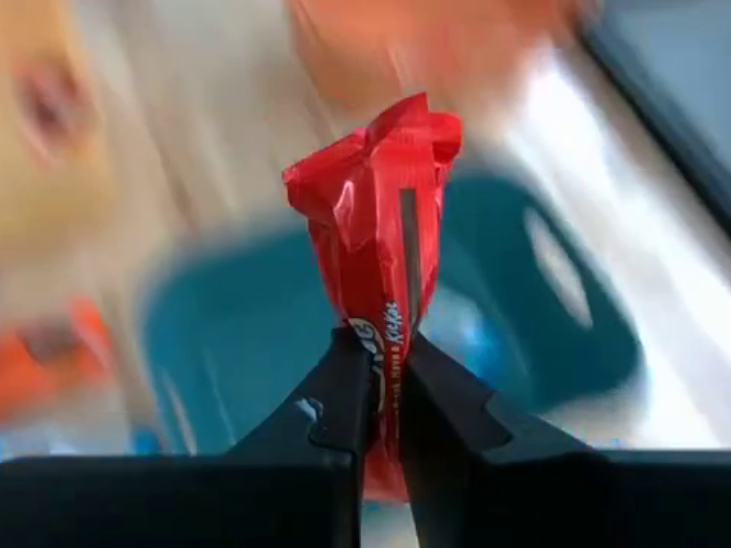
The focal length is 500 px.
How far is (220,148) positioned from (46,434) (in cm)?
20.8

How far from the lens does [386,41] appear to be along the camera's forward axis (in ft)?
1.313

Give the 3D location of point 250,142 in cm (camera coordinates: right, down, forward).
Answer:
(-8.2, -9.4, 34.9)

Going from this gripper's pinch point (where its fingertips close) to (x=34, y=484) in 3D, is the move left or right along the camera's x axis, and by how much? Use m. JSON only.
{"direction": "left", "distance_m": 0.027}

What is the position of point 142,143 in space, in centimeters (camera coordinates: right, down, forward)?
(-15.7, -9.2, 33.9)

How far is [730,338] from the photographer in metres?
0.323

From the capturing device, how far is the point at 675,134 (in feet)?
1.225

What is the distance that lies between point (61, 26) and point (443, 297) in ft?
1.114

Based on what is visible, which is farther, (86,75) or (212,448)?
(86,75)

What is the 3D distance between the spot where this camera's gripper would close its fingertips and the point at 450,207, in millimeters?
181

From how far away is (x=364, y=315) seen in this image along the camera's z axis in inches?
3.53

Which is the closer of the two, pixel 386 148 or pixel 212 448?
pixel 386 148

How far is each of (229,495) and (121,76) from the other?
0.409m

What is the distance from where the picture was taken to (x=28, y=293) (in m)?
0.284

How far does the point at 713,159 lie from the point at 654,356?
163 millimetres

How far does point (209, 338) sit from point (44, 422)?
0.320 ft

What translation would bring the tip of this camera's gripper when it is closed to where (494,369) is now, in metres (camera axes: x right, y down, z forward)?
(0.068, 0.036, 0.175)

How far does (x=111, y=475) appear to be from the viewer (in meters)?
0.033

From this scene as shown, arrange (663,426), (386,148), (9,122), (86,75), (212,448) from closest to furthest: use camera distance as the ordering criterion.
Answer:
(386,148)
(212,448)
(663,426)
(9,122)
(86,75)

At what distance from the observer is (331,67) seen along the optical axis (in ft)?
1.037

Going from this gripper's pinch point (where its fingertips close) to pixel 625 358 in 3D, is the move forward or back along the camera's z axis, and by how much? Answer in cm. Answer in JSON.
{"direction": "forward", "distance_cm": 11.9}

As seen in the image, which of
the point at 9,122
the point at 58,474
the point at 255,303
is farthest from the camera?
the point at 9,122

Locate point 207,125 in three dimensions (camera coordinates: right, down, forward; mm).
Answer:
(-114, -108, 352)

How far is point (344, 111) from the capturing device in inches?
13.72

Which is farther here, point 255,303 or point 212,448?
point 255,303

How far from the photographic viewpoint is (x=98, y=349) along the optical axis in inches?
10.23

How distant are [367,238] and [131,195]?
28.5cm
